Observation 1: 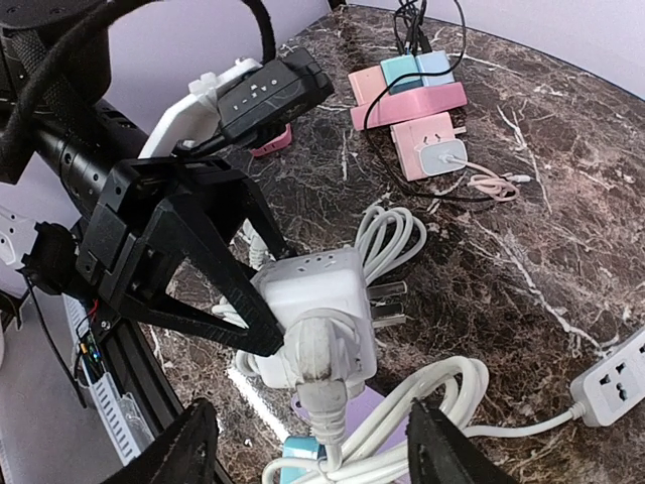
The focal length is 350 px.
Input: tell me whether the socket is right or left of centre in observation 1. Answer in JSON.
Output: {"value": "right"}
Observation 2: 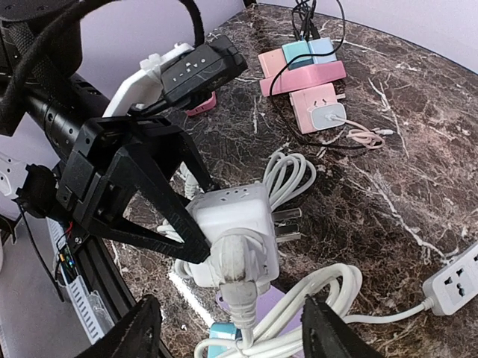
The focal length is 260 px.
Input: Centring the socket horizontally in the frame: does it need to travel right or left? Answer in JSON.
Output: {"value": "left"}
